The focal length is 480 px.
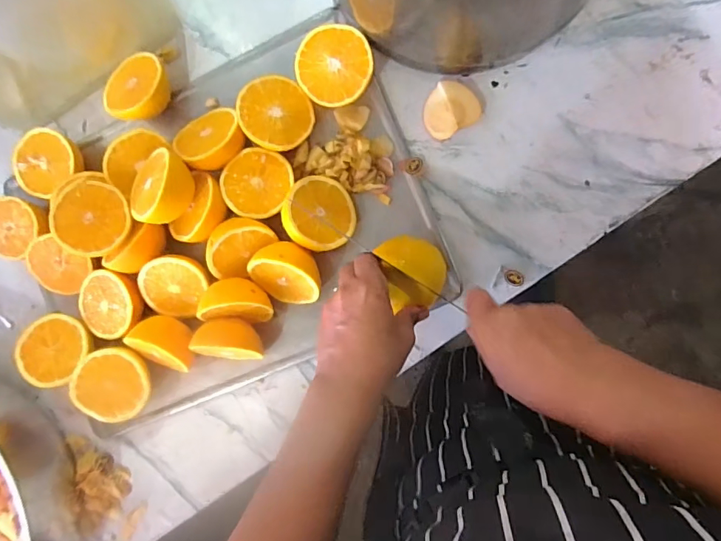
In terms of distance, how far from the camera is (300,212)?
0.454m

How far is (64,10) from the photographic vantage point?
0.525m

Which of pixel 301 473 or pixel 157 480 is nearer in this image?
pixel 301 473

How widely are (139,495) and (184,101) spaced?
0.459 meters

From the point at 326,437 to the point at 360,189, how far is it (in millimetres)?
252

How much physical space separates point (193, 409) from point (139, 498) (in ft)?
0.421

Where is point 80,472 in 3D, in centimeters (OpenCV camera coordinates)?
(-32.1, 23.1, 54.4)

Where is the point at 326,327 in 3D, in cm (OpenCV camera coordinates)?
(-2.7, 4.6, 38.6)

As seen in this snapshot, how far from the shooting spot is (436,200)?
493 millimetres

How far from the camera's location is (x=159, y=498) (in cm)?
56.0

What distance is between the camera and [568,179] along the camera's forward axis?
47.3cm

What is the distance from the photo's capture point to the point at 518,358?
1.171 ft

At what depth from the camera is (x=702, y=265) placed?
1.042 metres

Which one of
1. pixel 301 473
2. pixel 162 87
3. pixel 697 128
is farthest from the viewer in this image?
pixel 162 87

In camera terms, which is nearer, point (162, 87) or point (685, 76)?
point (685, 76)

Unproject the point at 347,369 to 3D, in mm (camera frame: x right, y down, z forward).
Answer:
(-10, 75, 361)

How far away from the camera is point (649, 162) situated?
458 mm

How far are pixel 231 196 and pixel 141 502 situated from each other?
378 millimetres

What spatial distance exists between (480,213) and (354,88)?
0.178 metres

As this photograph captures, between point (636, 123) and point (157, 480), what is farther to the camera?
point (157, 480)

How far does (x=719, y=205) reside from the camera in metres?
1.032

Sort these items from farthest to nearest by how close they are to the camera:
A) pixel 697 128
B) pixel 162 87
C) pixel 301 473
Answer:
pixel 162 87 > pixel 697 128 > pixel 301 473

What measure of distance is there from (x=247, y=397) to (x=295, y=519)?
0.230 m
